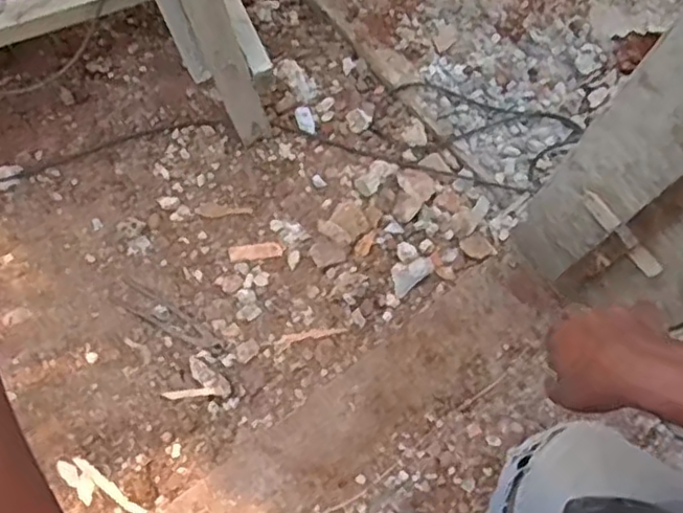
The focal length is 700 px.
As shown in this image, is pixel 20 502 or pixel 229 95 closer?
pixel 20 502

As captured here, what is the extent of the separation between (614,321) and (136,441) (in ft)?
3.678

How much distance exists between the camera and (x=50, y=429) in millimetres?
1386

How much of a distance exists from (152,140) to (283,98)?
0.318m

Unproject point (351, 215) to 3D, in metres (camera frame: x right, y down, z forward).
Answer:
(0.023, -0.089, 1.514)

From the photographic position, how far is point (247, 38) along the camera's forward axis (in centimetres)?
141.6

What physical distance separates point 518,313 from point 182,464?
2.464 ft

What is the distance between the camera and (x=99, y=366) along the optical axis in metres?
1.429

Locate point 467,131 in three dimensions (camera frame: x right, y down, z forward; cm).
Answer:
(28.8, -28.7, 161.1)

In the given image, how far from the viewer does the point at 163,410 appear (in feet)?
4.668

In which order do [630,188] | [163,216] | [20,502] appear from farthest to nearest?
[163,216]
[630,188]
[20,502]

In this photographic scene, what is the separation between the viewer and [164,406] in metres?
1.424

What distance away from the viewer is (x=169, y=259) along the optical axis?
150.8 centimetres

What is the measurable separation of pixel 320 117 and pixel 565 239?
2.103ft

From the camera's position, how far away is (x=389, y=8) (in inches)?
67.86

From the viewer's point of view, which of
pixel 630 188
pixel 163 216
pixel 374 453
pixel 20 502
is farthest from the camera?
pixel 163 216

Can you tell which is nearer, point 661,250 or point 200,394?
point 661,250

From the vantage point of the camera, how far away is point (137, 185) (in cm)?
156.3

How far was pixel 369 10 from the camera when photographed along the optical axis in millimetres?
1730

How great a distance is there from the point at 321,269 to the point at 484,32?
2.274 ft

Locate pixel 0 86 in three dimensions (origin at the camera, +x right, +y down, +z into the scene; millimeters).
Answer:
(-782, -390, 1610)

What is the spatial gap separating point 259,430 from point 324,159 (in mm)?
616

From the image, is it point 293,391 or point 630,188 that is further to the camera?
point 293,391
